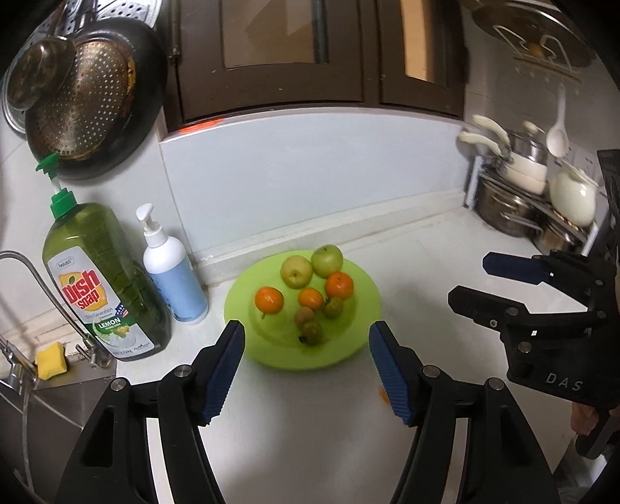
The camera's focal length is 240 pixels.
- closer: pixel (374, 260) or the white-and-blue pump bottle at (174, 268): The white-and-blue pump bottle at (174, 268).
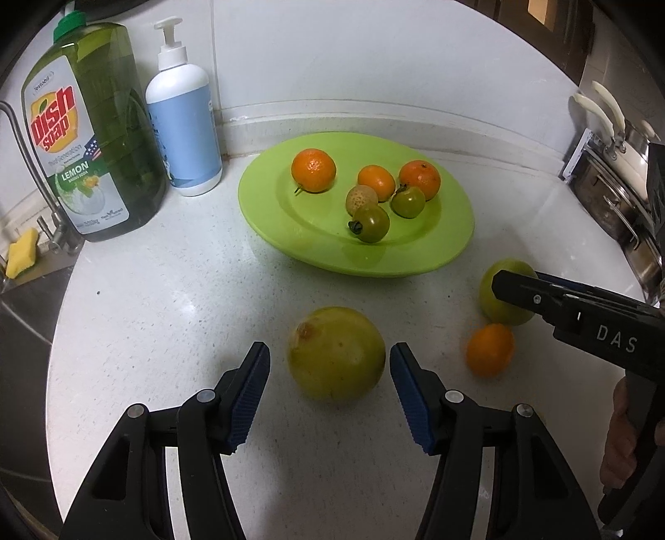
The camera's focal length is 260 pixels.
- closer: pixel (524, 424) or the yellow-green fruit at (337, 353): Pixel (524, 424).
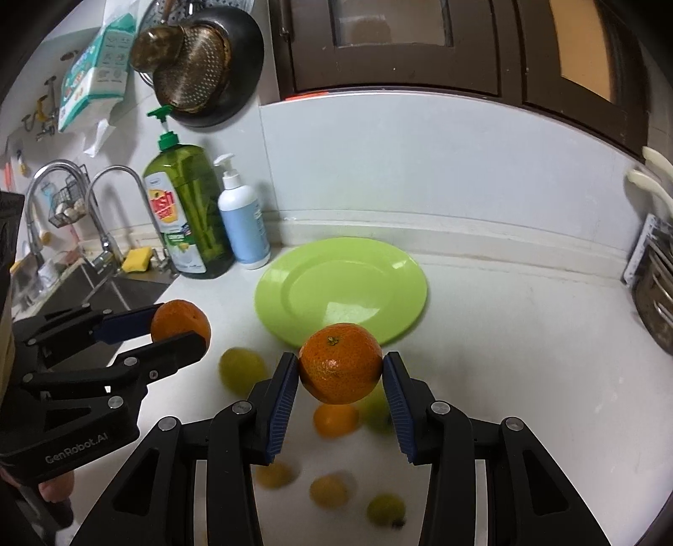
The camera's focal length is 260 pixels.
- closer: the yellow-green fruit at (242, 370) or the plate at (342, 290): The yellow-green fruit.
